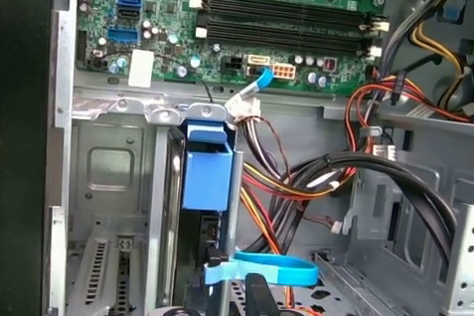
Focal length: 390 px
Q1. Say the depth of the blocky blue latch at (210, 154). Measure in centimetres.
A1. ~17.6cm

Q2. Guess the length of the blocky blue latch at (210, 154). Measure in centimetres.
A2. ~4.0cm

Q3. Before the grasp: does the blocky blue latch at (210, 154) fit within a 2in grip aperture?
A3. yep

